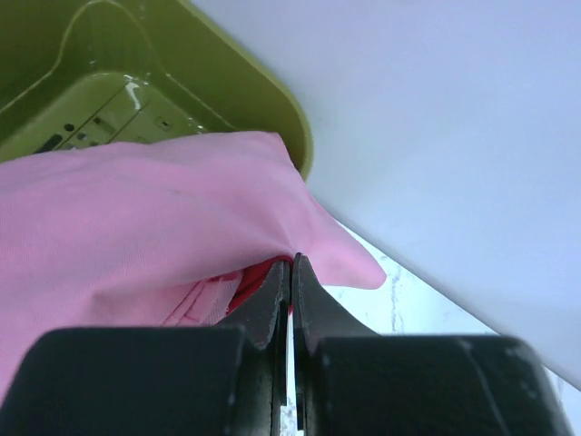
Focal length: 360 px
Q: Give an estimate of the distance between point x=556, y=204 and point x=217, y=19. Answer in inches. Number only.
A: 14.2
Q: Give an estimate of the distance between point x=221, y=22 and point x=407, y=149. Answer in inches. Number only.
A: 8.5
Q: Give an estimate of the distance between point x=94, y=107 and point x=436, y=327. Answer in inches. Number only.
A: 22.6
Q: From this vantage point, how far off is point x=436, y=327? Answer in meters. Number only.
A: 0.573
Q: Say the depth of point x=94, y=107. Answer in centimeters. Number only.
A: 40.2
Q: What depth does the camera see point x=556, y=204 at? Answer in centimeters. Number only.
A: 33.1
